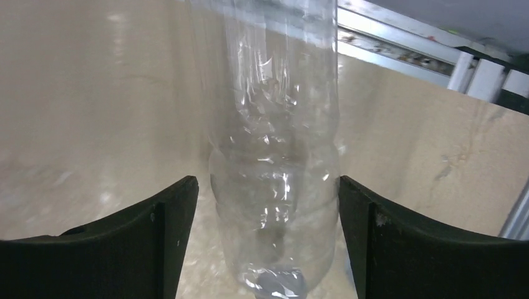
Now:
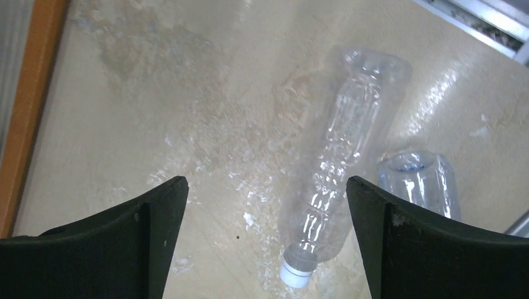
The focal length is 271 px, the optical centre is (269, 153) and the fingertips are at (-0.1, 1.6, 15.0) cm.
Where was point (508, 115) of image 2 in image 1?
[465, 148]
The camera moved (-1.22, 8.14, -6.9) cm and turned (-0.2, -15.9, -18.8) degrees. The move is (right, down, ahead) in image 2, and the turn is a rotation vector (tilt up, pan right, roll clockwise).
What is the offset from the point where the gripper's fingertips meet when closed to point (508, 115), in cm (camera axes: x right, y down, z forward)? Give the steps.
Same point in image 1: (465, 148)
Lens distortion: small
With the camera's turn undone = (465, 148) rotated by (0.2, 15.9, 18.8) degrees = (599, 243)
Disparity in y = 243 - 115 = 128 px
Pixels from centre = 243 - 153 = 90 px
Depth = (focal length · move down - pixels from centre · move ahead) / disparity = (271 · 8.14 - 90 · (-6.9)) / 128 = (2205.94 - (-621)) / 128 = 2826.94 / 128 = 22.1 cm
Right of the camera ≈ 19.9 cm
Down from the camera ≈ -3.1 cm
Offset = (right, down, depth) - fingertips = (19.9, -3.1, 22.1) - (-0.1, 1.6, 15.0) = (20.0, -4.7, 7.1) cm
Is that point where the fingertips would close? no
